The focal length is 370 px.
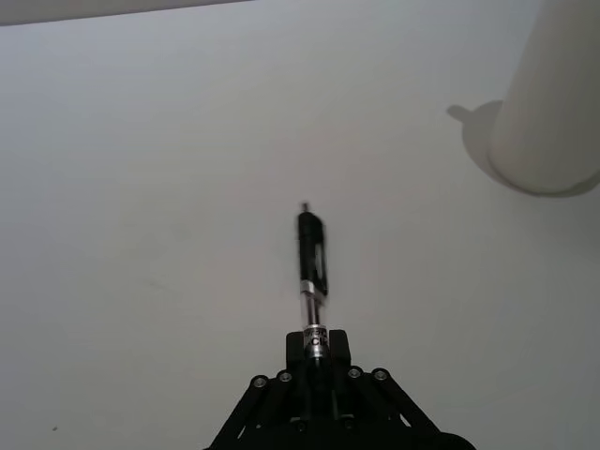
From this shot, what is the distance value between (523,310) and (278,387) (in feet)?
0.444

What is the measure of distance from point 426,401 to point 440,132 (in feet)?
0.575

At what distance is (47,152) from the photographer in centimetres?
24.1

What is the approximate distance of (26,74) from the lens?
0.915ft

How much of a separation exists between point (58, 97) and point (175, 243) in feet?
0.523

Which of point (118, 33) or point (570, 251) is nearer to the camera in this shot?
point (570, 251)

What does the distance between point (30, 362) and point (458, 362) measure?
0.206 metres

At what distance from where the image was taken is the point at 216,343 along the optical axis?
0.184 meters

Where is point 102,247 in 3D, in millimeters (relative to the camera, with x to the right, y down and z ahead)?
(-112, 15, 207)

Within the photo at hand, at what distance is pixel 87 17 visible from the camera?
0.330 metres

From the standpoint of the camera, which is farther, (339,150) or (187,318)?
(339,150)

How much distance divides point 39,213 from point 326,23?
27.2cm

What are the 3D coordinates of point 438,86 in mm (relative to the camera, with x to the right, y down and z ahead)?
(107, -104, 286)

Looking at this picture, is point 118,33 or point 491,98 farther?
point 118,33

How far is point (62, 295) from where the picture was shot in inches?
7.57

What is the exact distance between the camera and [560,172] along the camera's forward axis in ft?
0.681

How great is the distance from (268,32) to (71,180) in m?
0.202

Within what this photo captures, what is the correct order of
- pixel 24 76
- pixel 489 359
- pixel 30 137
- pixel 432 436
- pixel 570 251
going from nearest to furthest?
1. pixel 432 436
2. pixel 489 359
3. pixel 570 251
4. pixel 30 137
5. pixel 24 76

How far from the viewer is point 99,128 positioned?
0.830ft

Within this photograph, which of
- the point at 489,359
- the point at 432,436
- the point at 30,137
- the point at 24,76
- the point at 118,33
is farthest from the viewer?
the point at 118,33

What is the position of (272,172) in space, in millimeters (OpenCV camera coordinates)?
(-19, -31, 238)

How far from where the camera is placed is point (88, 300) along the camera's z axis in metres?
0.192

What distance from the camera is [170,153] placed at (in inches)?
9.61
